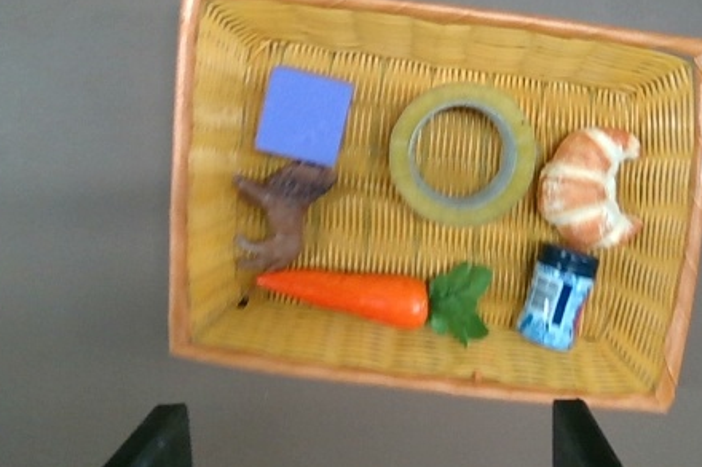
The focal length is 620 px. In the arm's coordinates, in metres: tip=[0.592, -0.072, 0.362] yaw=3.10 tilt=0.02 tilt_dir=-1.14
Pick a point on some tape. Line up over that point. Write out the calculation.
Tape: pixel (482, 206)
Spot straight below the gripper: (401, 216)
Gap right in the image ≈ 0.065 m
Gap up in the image ≈ 0.013 m
Image right, in the arm's axes = (cos(yaw), sin(yaw)) = (cos(3.10), sin(3.10)) = (-0.999, 0.042)
Image up, in the arm's axes = (-sin(yaw), cos(yaw)) = (-0.042, -0.999)
Move = gap right * image right + gap up * image up = 0.065 * (-0.999, 0.042) + 0.013 * (-0.042, -0.999) = (-0.065, -0.010) m
New position = tip + move = (0.592, -0.072) + (-0.065, -0.010) = (0.527, -0.082) m
Distance to move = sqrt((-0.065)^2 + (-0.010)^2) = 0.066 m
Lined up already (within 0.02 m)? 0.066 >= 0.02, so no
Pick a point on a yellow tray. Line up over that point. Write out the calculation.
Yellow tray: pixel (575, 75)
Spot straight below the gripper: (401, 216)
Gap right in the image ≈ 0.140 m
Gap up in the image ≈ 0.115 m
Image right, in the arm's axes = (cos(yaw), sin(yaw)) = (cos(3.10), sin(3.10)) = (-0.999, 0.042)
Image up, in the arm's axes = (-sin(yaw), cos(yaw)) = (-0.042, -0.999)
Move = gap right * image right + gap up * image up = 0.140 * (-0.999, 0.042) + 0.115 * (-0.042, -0.999) = (-0.145, -0.109) m
New position = tip + move = (0.592, -0.072) + (-0.145, -0.109) = (0.447, -0.181) m
Distance to move = sqrt((-0.145)^2 + (-0.109)^2) = 0.181 m
Lined up already (within 0.02 m)? 0.181 >= 0.02, so no
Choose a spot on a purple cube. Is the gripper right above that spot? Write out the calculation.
Purple cube: pixel (305, 110)
Spot straight below the gripper: (401, 216)
Gap right in the image ≈ -0.067 m
Gap up in the image ≈ 0.087 m
Image right, in the arm's axes = (cos(yaw), sin(yaw)) = (cos(3.10), sin(3.10)) = (-0.999, 0.042)
Image up, in the arm's axes = (-sin(yaw), cos(yaw)) = (-0.042, -0.999)
Move = gap right * image right + gap up * image up = -0.067 * (-0.999, 0.042) + 0.087 * (-0.042, -0.999) = (0.063, -0.090) m
New position = tip + move = (0.592, -0.072) + (0.063, -0.090) = (0.655, -0.162) m
Distance to move = sqrt(0.063^2 + (-0.090)^2) = 0.110 m
Lined up (within 0.02 m)? 0.110 >= 0.02, so no
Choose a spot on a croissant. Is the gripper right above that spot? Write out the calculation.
Croissant: pixel (578, 203)
Spot straight below the gripper: (401, 216)
Gap right in the image ≈ 0.138 m
Gap up in the image ≈ 0.015 m
Image right, in the arm's axes = (cos(yaw), sin(yaw)) = (cos(3.10), sin(3.10)) = (-0.999, 0.042)
Image up, in the arm's axes = (-sin(yaw), cos(yaw)) = (-0.042, -0.999)
Move = gap right * image right + gap up * image up = 0.138 * (-0.999, 0.042) + 0.015 * (-0.042, -0.999) = (-0.138, -0.009) m
New position = tip + move = (0.592, -0.072) + (-0.138, -0.009) = (0.454, -0.081) m
Distance to move = sqrt((-0.138)^2 + (-0.009)^2) = 0.138 m
Lined up (within 0.02 m)? 0.138 >= 0.02, so no
